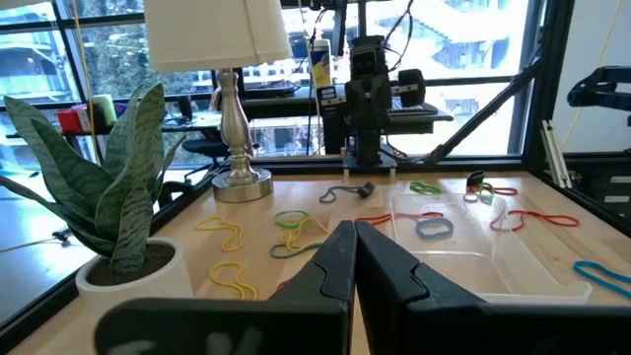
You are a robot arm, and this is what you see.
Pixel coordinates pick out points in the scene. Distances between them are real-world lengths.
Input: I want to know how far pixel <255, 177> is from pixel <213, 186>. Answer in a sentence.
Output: From pixel <255, 177> to pixel <213, 186> it is 0.09 m.
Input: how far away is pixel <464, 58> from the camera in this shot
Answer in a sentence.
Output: The estimated depth of pixel <464, 58> from the camera is 2.30 m.
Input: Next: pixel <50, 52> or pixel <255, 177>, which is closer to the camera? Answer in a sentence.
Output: Depth-wise, of pixel <50, 52> and pixel <255, 177>, the nearer is pixel <255, 177>.
